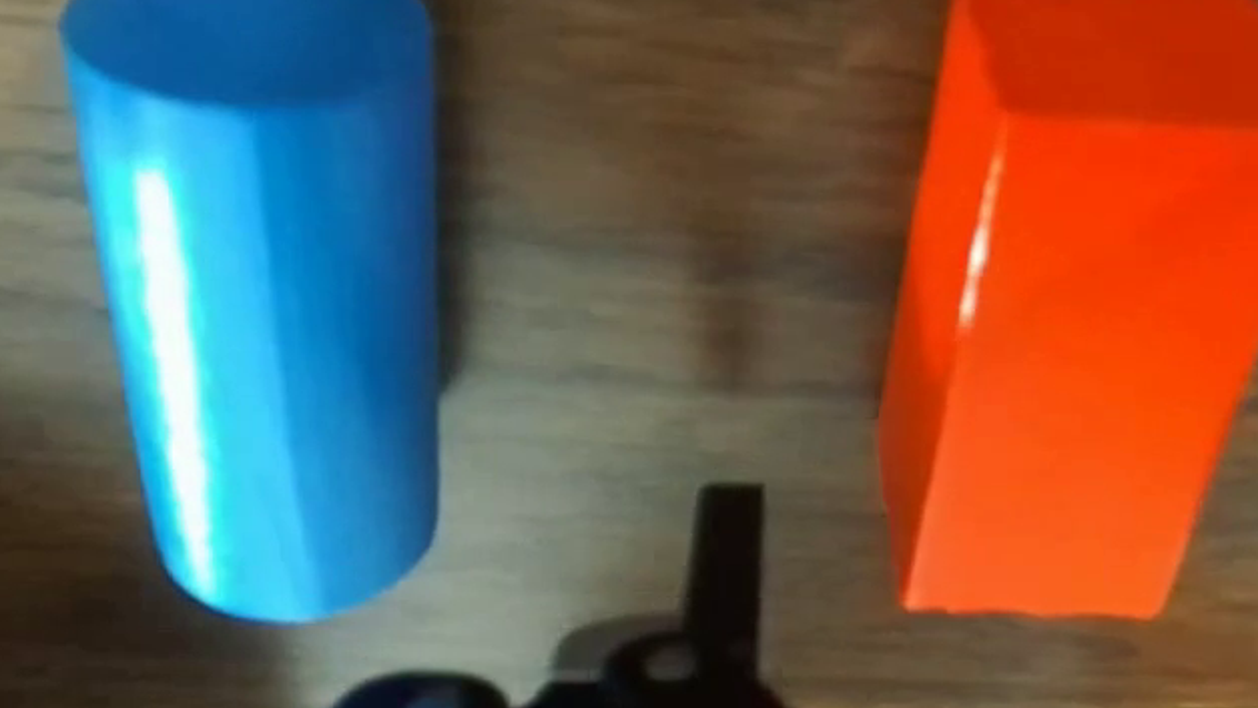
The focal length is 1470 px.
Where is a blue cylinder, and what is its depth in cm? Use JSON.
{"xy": [251, 49], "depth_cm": 12.0}
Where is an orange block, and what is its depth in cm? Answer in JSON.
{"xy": [1134, 139], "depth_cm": 11.6}
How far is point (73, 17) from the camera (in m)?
0.12
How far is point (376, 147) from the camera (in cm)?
12.2
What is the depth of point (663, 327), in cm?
16.6
